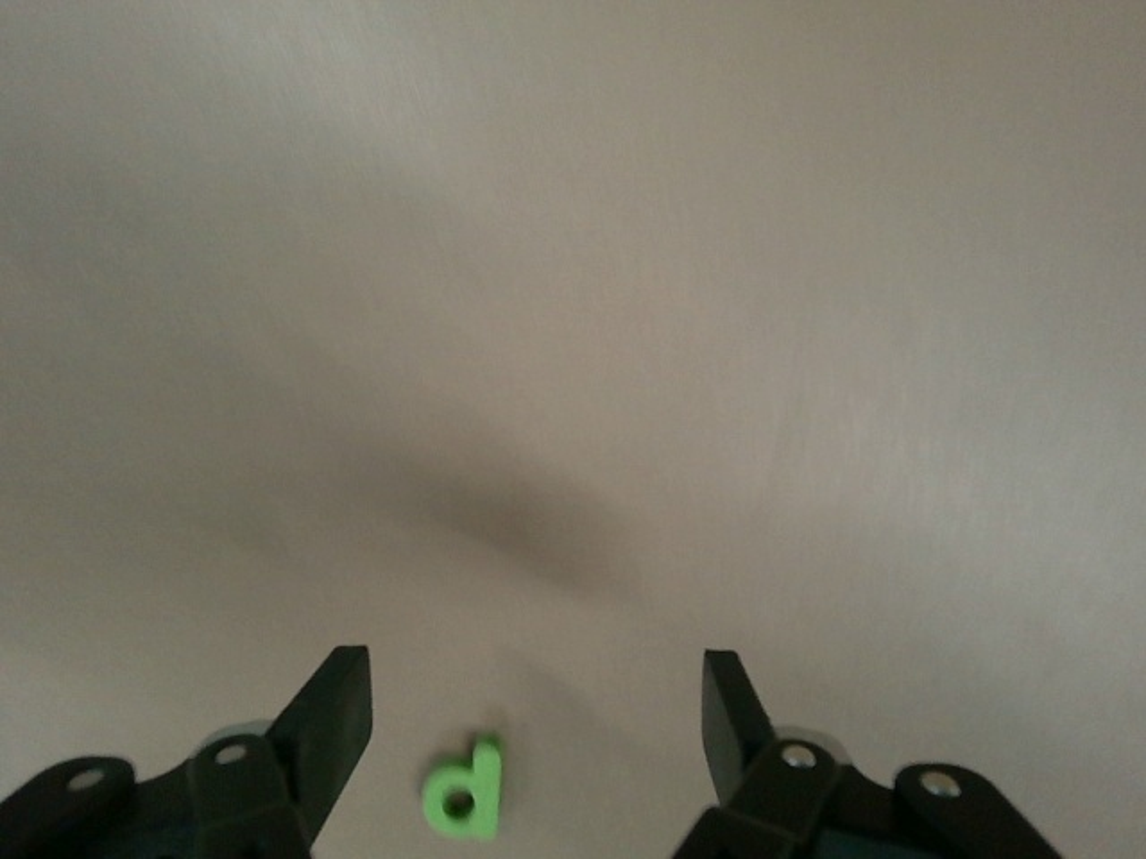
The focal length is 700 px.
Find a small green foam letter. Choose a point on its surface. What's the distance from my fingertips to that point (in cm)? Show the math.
Where the fingertips would meet: at (535, 699), depth ≈ 16.4 cm
Small green foam letter: at (462, 788), depth ≈ 21.9 cm
Ahead = object depth - fingertip depth = 21.9 - 16.4 = 5.5 cm
Right of the fingertips ≈ -2.6 cm
Down from the fingertips ≈ 4.9 cm
Distance = √(ahead² + right² + down²) = √(5.5² + (-2.6)² + 4.9²) = 7.8 cm
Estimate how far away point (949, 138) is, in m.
0.190
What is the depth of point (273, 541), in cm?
21.2
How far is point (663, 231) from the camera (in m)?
0.195
